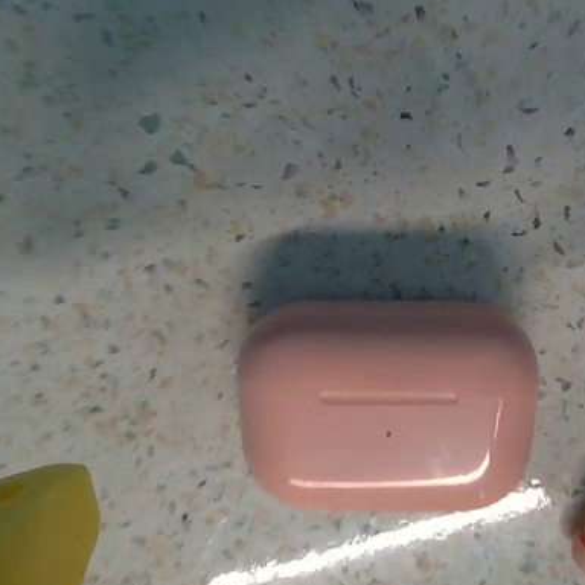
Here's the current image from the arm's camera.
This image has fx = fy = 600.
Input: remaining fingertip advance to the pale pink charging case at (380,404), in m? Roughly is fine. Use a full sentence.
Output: Counting only the direction the gripper points, the pale pink charging case at (380,404) is ahead of the jaw tips by 0.02 m.
